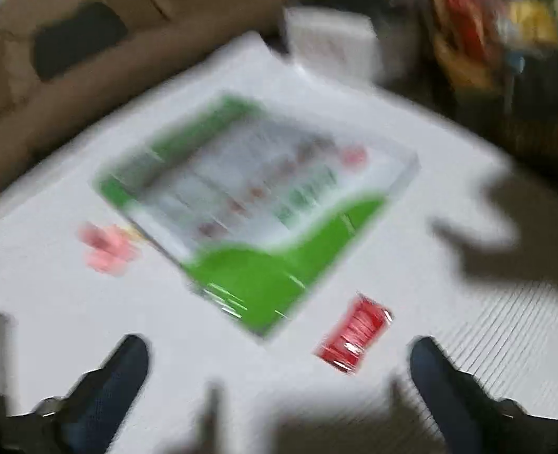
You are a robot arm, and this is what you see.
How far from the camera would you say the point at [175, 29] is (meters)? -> 0.958 meters
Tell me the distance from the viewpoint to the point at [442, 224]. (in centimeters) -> 23.8 centimeters
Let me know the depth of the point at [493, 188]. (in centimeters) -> 25.5 centimeters
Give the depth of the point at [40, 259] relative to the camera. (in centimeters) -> 28.6 centimeters
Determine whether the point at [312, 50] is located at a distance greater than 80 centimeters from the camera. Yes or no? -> no
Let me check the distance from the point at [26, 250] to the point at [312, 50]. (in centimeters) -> 45.5 centimeters
